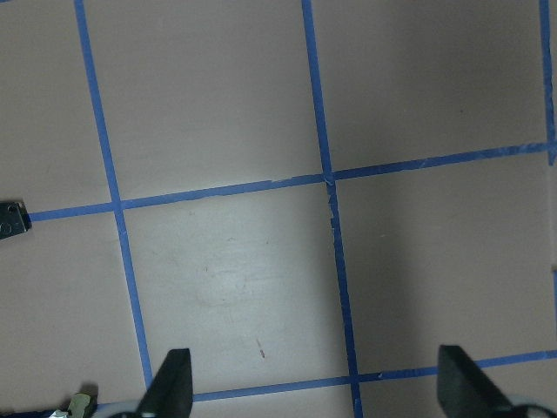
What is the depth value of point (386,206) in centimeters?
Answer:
44.8 cm.
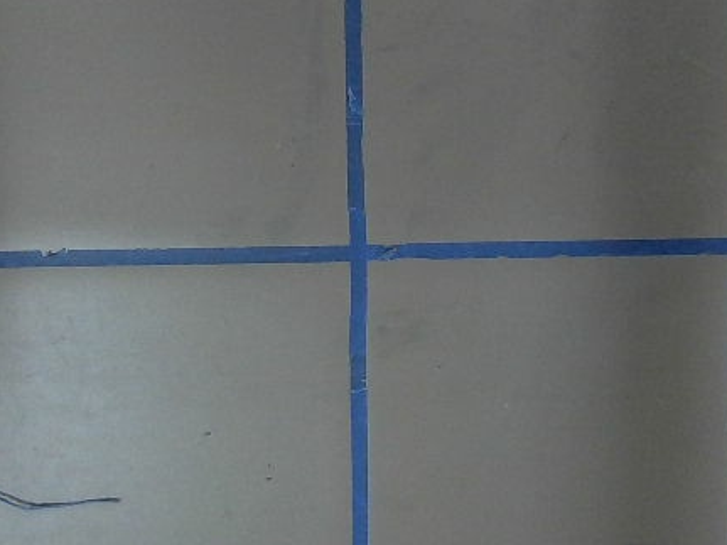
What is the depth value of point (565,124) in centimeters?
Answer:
47.4 cm.
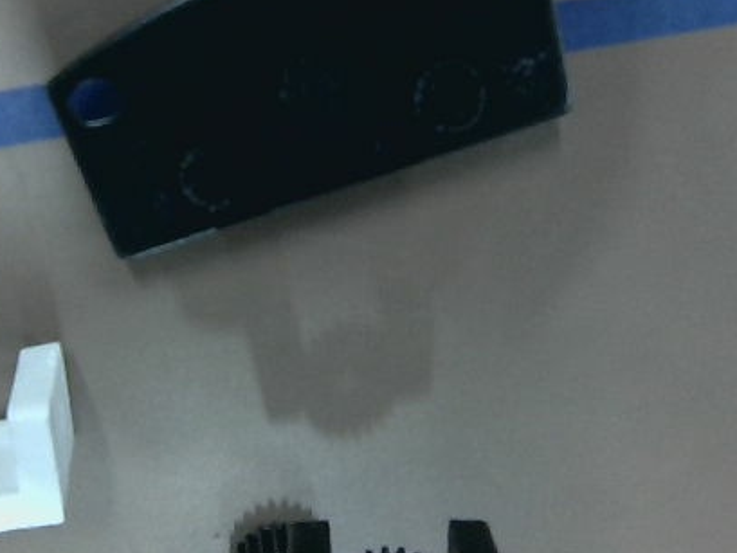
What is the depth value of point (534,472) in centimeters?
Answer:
20.0 cm.
